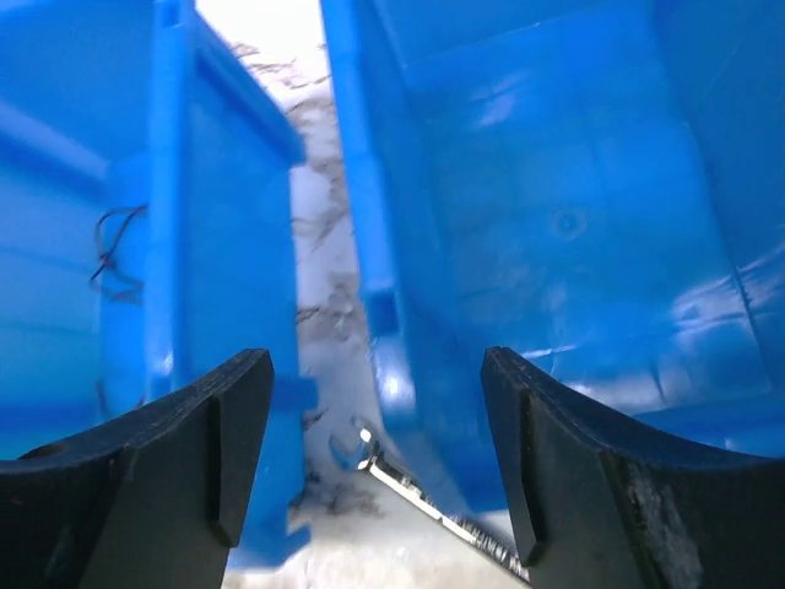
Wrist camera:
1. Does the right half of the photo contain less or more of the blue bin near x=566, y=165 than the left half?
A. more B. less
A. more
2. If a hook dragged the blue bin near x=566, y=165 horizontally until it lined up with the picture's centre, would it move right or left?
A. left B. right
A. left
